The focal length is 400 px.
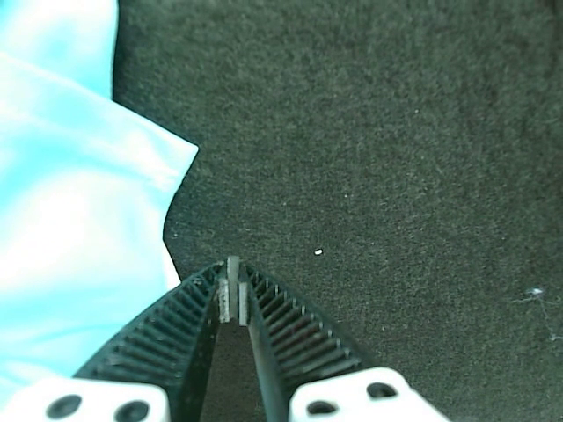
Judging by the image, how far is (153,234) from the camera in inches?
6.28

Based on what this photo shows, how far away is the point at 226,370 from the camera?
7.45 inches

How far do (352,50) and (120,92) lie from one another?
0.093 metres

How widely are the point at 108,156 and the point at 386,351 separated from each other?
0.151 m

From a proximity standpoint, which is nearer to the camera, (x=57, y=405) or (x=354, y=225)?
(x=57, y=405)

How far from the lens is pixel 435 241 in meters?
0.176

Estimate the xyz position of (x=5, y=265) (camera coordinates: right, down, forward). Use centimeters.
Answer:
(-9.6, 1.9, 13.8)

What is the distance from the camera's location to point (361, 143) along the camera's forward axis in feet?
0.540

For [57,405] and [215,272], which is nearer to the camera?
[57,405]

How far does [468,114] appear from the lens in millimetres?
160

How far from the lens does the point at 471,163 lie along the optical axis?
165mm

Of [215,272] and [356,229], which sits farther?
[356,229]

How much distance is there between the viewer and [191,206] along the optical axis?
174mm

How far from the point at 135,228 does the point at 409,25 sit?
13.1cm

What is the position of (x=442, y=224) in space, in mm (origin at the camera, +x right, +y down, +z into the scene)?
(69, 7, 173)

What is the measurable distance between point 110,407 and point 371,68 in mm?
140

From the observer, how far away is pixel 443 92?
0.517 feet

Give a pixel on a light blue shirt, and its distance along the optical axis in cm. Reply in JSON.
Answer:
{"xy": [70, 221], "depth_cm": 14.7}
